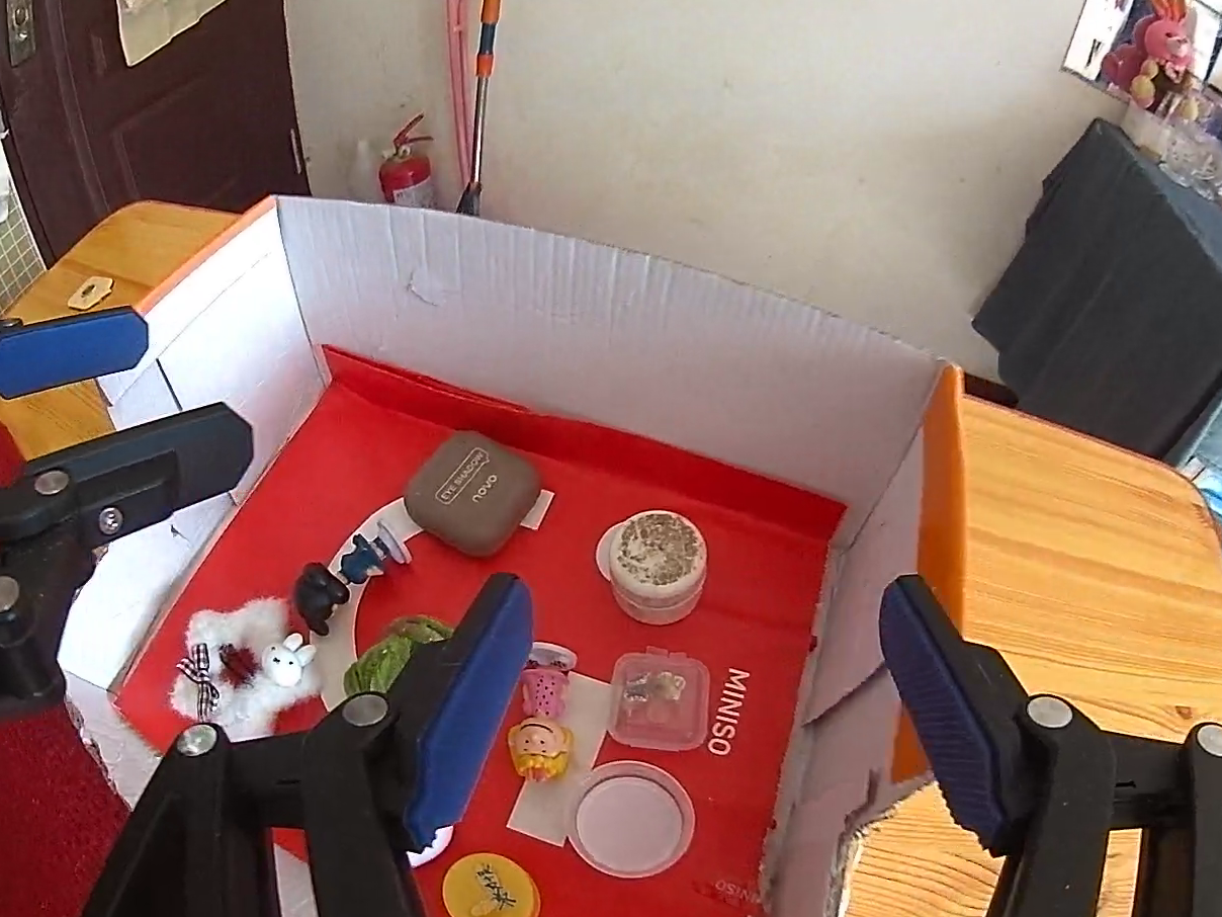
Prompt: What is the camera-frame offset (left/right, up/down, forward/back) of the green scrunchie at (383, 653) relative to the white cardboard box at (605, 282)? A rough figure will do.
Response: left 7 cm, down 12 cm and back 4 cm

Prompt: Would the robot find the speckled round jar too wide for its fingers, which open to 5.4 cm? (yes/no)
Response: no

Prompt: What depth direction, closer to the camera or farther from it, takes the yellow lid to the white cardboard box at (605, 282)?
Response: farther

Prompt: The fluffy white star clip at (247, 658) needs to end up where the white cardboard box at (605, 282) is; how far left/right, up/down and forward/back should it go by the camera's axes? A rough figure will do.
Response: right 13 cm, up 13 cm and forward 4 cm

Prompt: How should the grey eyeshadow case at (473, 496) be displaced, using the camera's left/right, up/down and forward/back directions, so that it sits where the yellow lid at (493, 897) is? A rough figure will do.
Response: right 3 cm, down 11 cm and back 9 cm

Prompt: The green scrunchie stays put; if you carried the speckled round jar there, would you move it right or left across the image?
Response: left

Prompt: In image coordinates, must the yellow lid move up or down to reach the speckled round jar?
Response: up

